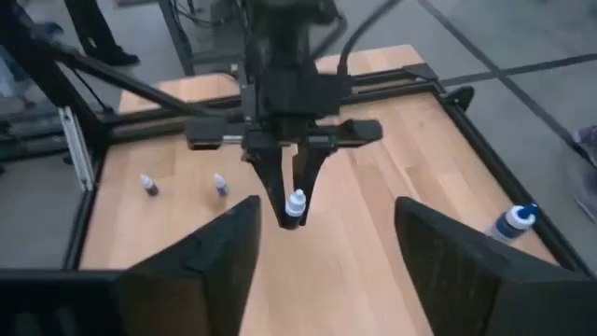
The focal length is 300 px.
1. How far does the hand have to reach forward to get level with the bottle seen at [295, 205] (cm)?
13.3 centimeters.
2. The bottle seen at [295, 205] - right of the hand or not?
No.
